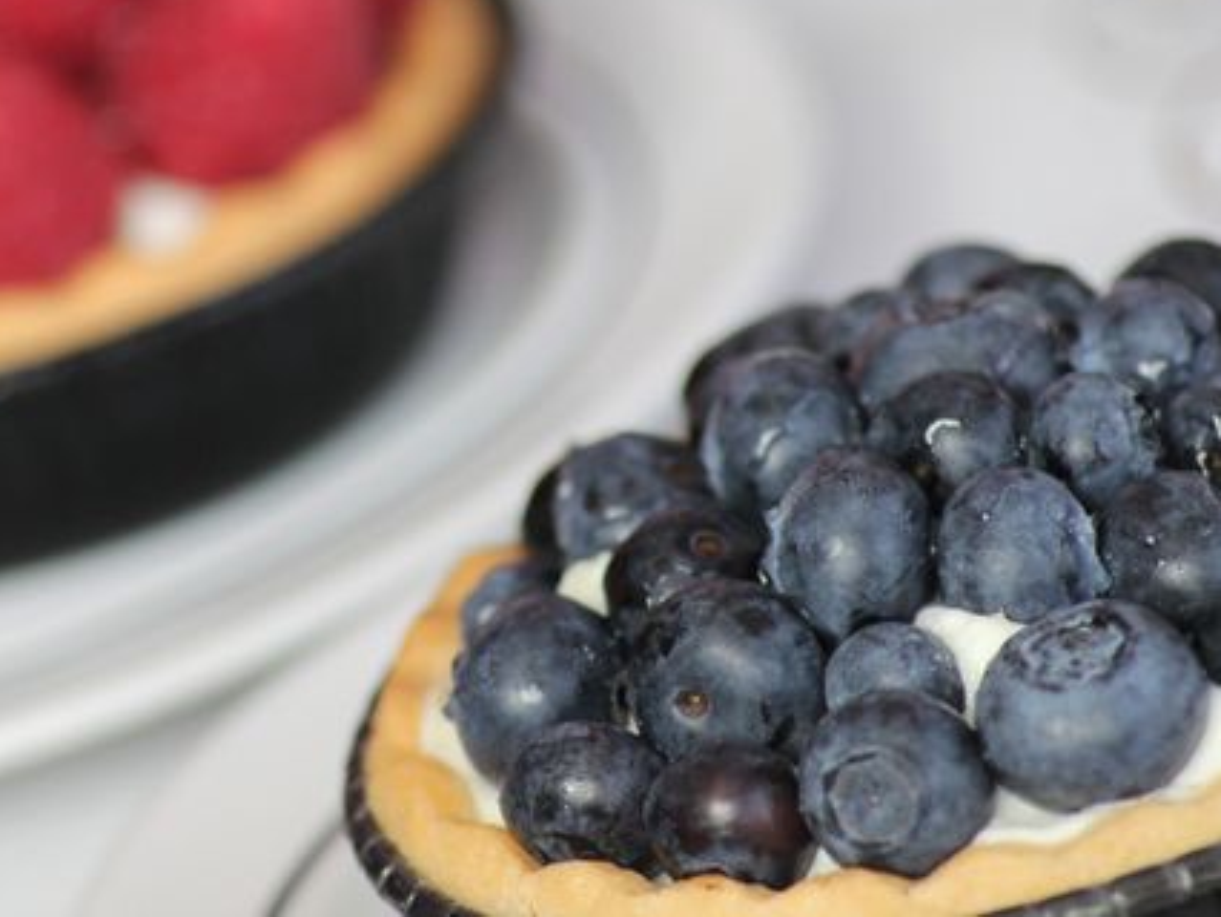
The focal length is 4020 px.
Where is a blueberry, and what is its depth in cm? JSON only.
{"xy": [1090, 706], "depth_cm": 23.6}
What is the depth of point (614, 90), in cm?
39.2
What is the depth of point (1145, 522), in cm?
24.2
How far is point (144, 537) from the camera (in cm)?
33.9
